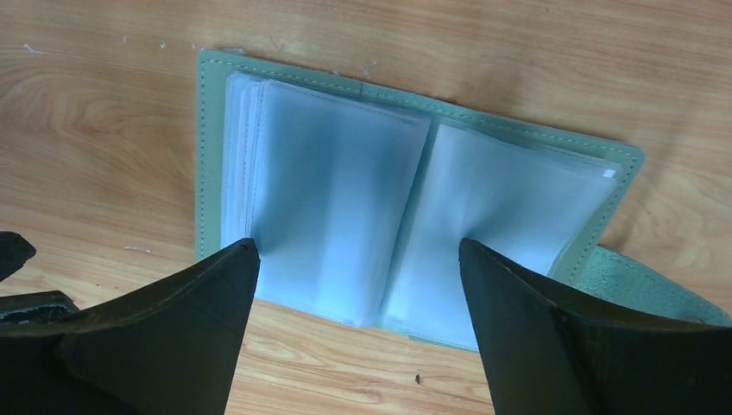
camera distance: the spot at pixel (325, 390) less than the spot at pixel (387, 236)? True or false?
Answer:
false
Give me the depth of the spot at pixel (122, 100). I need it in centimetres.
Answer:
roughly 14.4 cm
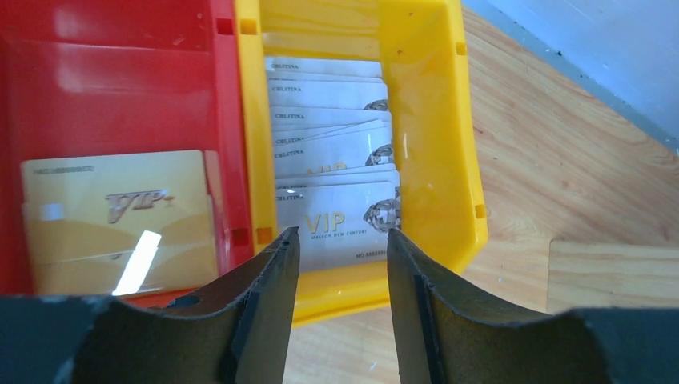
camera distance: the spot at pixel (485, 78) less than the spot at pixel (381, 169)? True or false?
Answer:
false
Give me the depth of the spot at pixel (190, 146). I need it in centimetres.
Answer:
roughly 20.6 cm
